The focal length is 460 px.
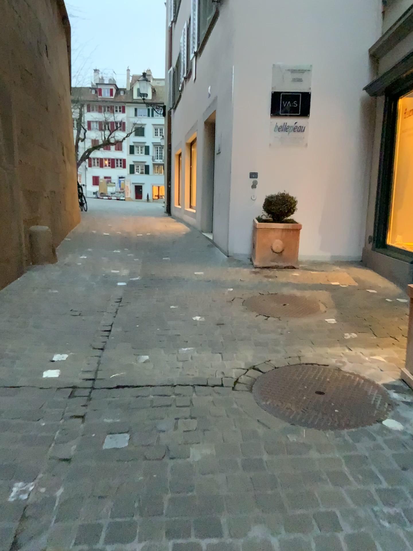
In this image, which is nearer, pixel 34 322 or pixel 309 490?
pixel 309 490

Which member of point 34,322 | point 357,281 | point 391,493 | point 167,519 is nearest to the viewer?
point 167,519

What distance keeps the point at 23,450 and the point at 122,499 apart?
1.86 ft

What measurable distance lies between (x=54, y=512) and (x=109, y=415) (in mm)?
659

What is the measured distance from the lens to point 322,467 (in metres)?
1.87

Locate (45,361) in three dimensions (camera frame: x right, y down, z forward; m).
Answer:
(-1.01, 0.58, 2.86)

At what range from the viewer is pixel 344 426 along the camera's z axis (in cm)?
217

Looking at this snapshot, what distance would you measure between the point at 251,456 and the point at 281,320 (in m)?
1.81

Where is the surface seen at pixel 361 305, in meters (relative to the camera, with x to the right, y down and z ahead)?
(1.37, 0.32, 4.01)

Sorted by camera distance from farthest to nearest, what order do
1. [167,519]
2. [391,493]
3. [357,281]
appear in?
[357,281] → [391,493] → [167,519]

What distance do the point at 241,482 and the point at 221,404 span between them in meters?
0.62

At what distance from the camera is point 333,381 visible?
264 cm

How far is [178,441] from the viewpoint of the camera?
206cm

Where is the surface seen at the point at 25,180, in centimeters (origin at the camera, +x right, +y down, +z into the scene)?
(-193, -95, 490)

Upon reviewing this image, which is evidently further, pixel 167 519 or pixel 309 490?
pixel 309 490

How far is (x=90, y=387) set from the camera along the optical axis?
2.56 metres

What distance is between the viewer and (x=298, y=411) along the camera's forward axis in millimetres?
2314

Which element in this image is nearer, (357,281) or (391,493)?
(391,493)

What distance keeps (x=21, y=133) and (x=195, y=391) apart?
3.59m

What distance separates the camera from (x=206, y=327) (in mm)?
3506

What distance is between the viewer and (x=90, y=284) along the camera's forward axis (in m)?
4.68

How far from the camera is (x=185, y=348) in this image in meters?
3.09

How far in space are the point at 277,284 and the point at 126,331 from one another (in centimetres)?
192
